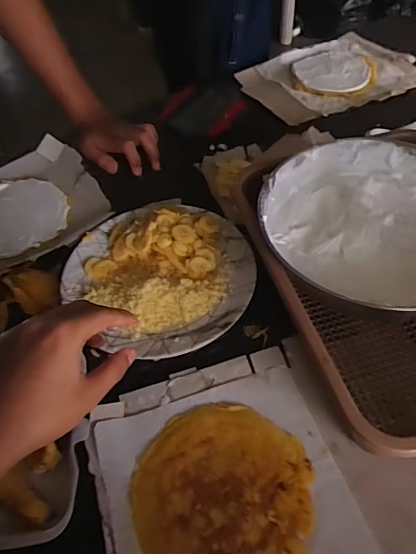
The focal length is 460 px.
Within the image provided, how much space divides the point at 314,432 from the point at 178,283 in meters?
0.209

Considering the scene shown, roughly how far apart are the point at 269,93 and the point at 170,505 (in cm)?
63.2

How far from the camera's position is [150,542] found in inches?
14.58

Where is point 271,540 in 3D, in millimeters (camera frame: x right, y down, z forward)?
(51, 208, 365)

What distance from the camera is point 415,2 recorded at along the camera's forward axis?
6.826 feet

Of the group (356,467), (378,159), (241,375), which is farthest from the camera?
(378,159)

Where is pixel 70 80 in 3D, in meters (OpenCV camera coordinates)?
(-0.199, -0.283, 0.666)

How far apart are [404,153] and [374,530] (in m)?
0.391

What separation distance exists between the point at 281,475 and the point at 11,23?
0.599 m

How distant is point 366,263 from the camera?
1.576 ft

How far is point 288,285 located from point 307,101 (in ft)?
1.461

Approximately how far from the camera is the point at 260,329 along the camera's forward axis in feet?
1.625

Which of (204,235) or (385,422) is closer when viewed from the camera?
(385,422)

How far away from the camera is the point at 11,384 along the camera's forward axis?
0.990ft

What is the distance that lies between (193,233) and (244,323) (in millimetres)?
119

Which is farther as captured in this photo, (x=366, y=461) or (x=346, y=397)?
(x=366, y=461)

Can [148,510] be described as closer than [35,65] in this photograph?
Yes

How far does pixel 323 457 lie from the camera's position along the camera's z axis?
41.0 cm

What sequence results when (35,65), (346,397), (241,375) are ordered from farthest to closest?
(35,65) > (241,375) > (346,397)

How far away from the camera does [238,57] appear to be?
0.822 m

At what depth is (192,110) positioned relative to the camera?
72.9 cm

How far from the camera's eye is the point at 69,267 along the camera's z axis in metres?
0.534

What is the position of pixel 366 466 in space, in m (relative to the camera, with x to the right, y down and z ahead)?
(0.136, 0.164, 0.397)
